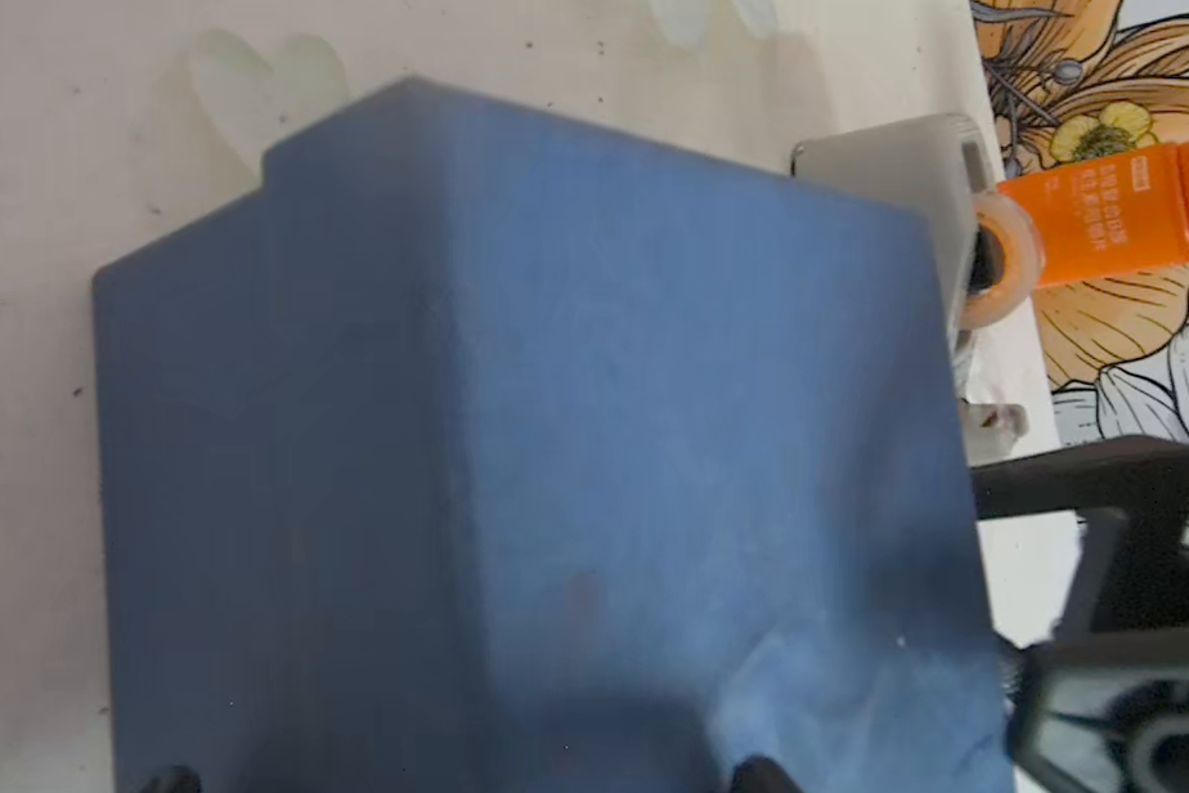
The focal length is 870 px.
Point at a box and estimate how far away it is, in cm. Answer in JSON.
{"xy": [534, 451], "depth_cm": 7.8}
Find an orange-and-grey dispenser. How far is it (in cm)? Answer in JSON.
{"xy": [924, 169], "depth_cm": 28.0}
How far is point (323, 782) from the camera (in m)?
0.08
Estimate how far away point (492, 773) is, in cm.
7.0
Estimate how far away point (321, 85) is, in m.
0.17
